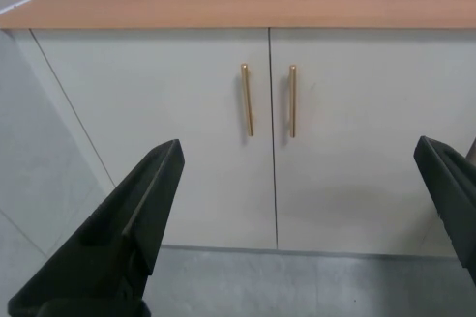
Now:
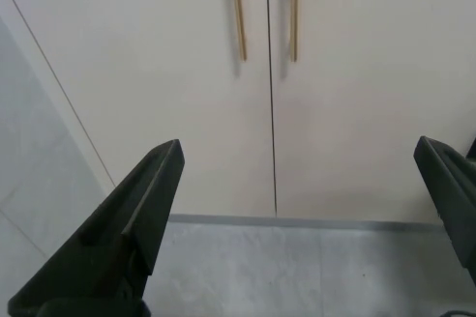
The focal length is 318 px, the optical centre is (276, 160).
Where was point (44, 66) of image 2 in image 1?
[81, 131]
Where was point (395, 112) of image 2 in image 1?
[379, 170]
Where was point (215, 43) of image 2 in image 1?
[226, 119]
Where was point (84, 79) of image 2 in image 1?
[114, 142]
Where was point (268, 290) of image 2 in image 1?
[270, 314]
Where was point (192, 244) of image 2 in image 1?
[201, 271]
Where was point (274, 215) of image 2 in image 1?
[275, 247]
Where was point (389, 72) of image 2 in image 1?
[373, 141]
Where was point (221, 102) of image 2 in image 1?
[230, 161]
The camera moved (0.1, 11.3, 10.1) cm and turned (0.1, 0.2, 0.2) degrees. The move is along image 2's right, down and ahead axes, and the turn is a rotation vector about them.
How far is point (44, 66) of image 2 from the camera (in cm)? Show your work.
Same point in image 1: (81, 131)
Lens distortion: small
With the camera's turn undone = (81, 131) rotated by (-0.1, -0.2, -0.2) degrees = (79, 132)
Shift in y = 132 − 66 = 66 px
Pixels from centre = 132 − 160 = -28 px
Depth = (focal length × move down − pixels from centre × move ahead) / shift = (318 × 11.3 − (-28) × 10.1) / 66 = (3593.4 − (-282.8)) / 66 = 3876.2 / 66 = 58.7 cm
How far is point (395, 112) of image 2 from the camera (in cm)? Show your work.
Same point in image 1: (379, 170)
Lens distortion: small
With the camera's turn undone = (379, 170) rotated by (-0.1, -0.2, -0.2) degrees = (378, 170)
Shift in y = 170 − 112 = 58 px
Pixels from centre = 170 − 160 = 10 px
Depth = (focal length × move down − pixels from centre × move ahead) / shift = (318 × 11.3 − 10 × 10.1) / 58 = (3593.4 − 101) / 58 = 3492.4 / 58 = 60.2 cm
